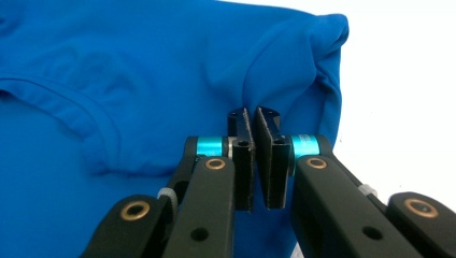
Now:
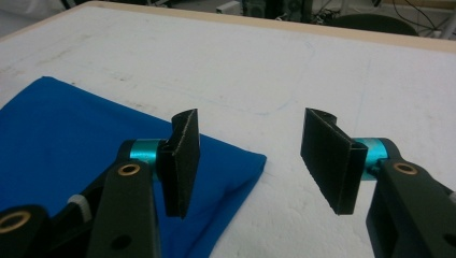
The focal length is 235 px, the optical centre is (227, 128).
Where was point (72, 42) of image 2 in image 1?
out of view
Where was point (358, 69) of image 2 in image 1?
out of view
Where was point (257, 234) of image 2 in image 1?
hidden
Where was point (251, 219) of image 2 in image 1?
hidden
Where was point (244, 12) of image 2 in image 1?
out of view
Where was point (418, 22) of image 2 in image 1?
out of view
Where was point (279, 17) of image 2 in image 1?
out of view
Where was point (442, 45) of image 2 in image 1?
out of view
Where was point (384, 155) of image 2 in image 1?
on the gripper
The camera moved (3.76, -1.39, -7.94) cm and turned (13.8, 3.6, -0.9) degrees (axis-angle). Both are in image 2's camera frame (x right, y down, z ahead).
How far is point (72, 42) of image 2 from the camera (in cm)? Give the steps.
In image 1: out of view, so can't triangulate
Estimated depth ≈ 44.6 cm
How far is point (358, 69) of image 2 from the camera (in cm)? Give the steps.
In image 1: out of view, so can't triangulate
Estimated depth ≈ 28.7 cm
